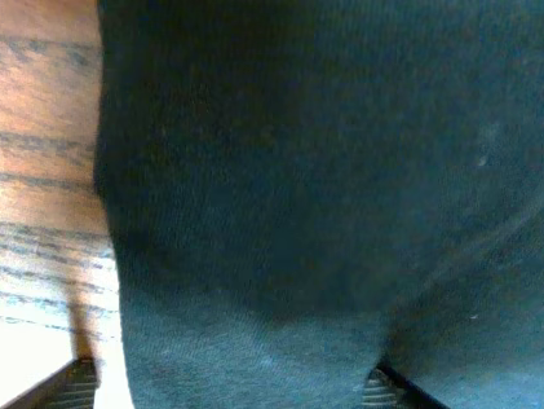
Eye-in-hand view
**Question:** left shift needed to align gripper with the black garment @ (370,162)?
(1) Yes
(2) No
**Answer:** 2

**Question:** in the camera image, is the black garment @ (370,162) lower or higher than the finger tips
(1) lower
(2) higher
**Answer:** 2

